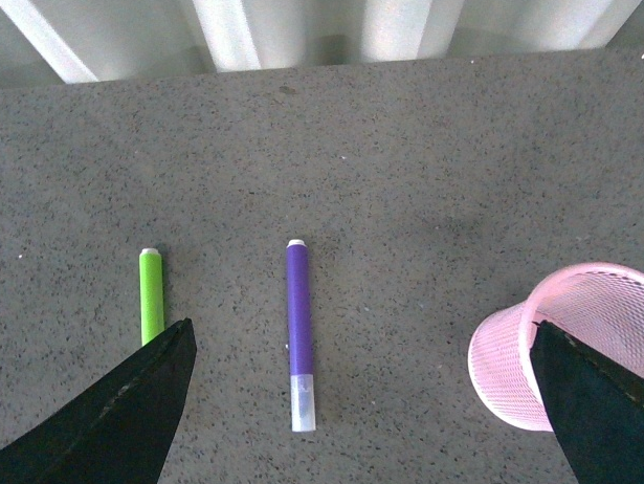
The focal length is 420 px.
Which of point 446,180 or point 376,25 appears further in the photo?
point 376,25

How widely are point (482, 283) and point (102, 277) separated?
28.5cm

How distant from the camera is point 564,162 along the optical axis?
350mm

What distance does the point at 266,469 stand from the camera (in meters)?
0.262

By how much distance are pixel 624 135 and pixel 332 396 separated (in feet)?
1.088

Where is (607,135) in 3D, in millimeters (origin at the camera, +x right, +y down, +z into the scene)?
(248, -92, 360)

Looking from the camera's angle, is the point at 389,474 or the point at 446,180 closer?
the point at 389,474

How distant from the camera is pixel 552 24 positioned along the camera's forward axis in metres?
0.392

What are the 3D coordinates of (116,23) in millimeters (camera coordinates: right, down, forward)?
(-175, -186, 356)

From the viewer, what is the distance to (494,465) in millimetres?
261

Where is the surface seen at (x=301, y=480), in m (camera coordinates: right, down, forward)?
(-0.013, 0.150, 0.259)

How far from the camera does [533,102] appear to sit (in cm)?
37.5

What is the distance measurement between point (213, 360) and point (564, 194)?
0.303m

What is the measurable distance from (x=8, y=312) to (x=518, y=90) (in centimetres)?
45.8

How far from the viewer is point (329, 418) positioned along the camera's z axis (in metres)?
0.273

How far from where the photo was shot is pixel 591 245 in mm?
320

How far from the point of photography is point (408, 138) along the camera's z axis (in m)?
0.360

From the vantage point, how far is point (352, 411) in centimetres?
27.5

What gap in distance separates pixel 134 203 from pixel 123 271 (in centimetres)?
5.8

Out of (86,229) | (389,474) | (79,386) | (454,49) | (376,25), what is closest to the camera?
(389,474)

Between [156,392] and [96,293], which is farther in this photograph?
[96,293]

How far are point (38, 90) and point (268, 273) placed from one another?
0.287 meters

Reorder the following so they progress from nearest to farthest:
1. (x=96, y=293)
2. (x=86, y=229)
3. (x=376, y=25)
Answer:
(x=96, y=293), (x=86, y=229), (x=376, y=25)
